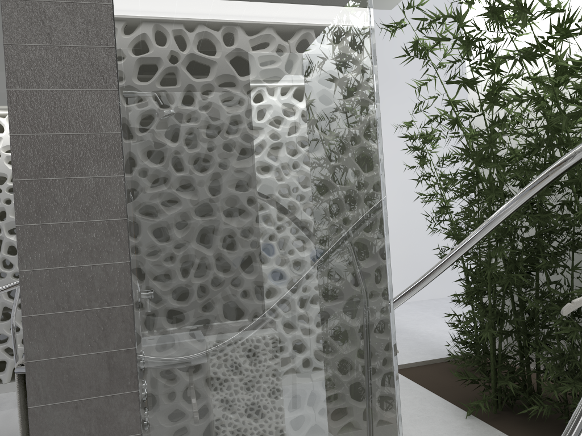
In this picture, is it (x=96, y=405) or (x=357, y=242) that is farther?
(x=357, y=242)

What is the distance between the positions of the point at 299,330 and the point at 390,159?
8127 mm

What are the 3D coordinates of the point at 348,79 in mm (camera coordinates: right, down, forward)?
(201, -489, 1774)

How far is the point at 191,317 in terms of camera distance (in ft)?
5.27

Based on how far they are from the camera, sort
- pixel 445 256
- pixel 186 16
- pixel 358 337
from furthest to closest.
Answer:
1. pixel 445 256
2. pixel 358 337
3. pixel 186 16

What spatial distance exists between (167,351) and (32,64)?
3.14 feet

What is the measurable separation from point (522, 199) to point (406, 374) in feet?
11.9

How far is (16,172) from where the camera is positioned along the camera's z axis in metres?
1.48

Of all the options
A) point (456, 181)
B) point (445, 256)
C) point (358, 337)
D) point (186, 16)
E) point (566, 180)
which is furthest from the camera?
point (456, 181)

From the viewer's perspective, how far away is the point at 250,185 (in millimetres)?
1669

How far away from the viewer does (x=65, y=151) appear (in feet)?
4.96

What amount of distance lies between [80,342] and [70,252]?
272 millimetres

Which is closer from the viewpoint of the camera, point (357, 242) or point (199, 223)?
point (199, 223)

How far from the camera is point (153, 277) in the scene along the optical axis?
1577 millimetres

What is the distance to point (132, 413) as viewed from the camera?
155cm

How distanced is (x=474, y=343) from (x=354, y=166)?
3154mm

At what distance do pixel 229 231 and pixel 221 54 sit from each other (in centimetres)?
58

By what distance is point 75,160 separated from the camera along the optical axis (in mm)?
1520

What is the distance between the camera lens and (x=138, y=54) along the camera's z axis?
1.58 m

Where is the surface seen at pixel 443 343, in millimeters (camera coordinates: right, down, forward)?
(1947, 1599, 6430)

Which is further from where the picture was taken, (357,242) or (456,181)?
(456,181)

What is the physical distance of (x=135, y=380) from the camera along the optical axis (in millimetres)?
1554

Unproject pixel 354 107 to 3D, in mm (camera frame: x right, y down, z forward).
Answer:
(226, -392, 1778)
